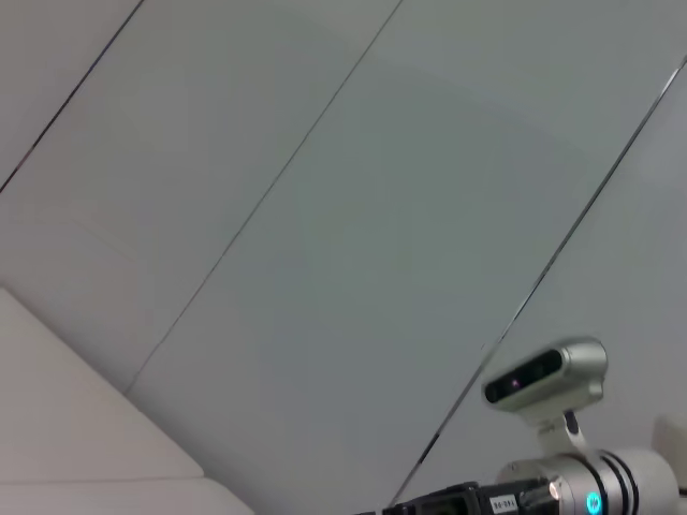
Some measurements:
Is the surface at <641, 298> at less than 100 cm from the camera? Yes.
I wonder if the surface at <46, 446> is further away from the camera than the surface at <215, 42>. No.
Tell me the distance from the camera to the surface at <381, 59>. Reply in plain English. I'd estimate 96.2 cm.
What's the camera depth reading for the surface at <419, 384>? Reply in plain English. The depth is 82.5 cm.
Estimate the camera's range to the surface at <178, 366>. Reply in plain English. The depth is 92.5 cm.
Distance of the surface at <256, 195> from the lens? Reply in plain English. 96.2 cm from the camera.
